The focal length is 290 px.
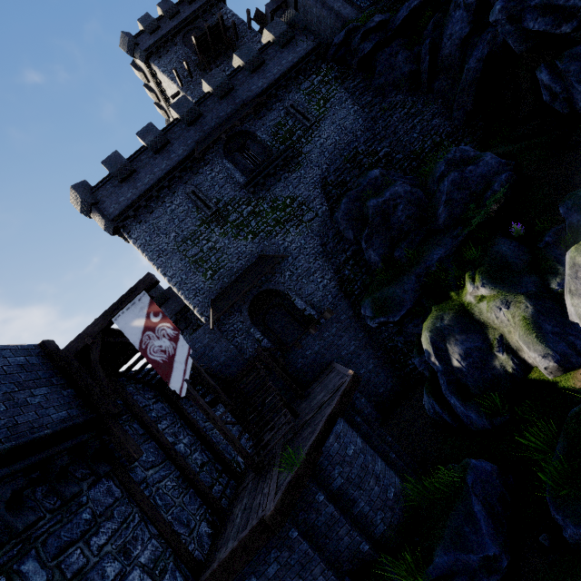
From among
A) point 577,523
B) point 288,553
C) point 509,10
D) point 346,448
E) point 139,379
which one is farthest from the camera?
point 509,10

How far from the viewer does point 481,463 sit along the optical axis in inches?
276

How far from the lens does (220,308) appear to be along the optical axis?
57.7 ft

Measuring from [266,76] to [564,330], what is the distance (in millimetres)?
22702

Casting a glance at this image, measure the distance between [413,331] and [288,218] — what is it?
1062cm

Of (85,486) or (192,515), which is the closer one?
(85,486)

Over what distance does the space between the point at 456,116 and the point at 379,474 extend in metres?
21.3

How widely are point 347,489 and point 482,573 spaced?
3.03m

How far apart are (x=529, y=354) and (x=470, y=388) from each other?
1957 millimetres

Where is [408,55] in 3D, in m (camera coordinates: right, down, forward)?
(7.90, -15.78, 19.53)

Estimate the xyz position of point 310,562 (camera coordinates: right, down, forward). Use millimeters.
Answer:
(474, 6310, 6742)

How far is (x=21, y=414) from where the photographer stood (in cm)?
582

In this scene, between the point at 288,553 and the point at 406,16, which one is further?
the point at 406,16

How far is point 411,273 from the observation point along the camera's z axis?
13148mm

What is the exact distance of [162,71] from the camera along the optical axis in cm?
2827

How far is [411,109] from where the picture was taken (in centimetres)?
1981

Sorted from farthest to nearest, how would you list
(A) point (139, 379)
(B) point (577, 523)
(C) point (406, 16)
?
(C) point (406, 16), (A) point (139, 379), (B) point (577, 523)

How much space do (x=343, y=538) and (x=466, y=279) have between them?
29.9ft

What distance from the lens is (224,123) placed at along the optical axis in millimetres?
19750

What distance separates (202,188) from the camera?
19.7m

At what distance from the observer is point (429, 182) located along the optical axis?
15625 millimetres

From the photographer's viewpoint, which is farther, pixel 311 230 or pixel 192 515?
pixel 311 230

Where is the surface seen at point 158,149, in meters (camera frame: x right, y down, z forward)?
(-8.92, -9.53, 19.61)
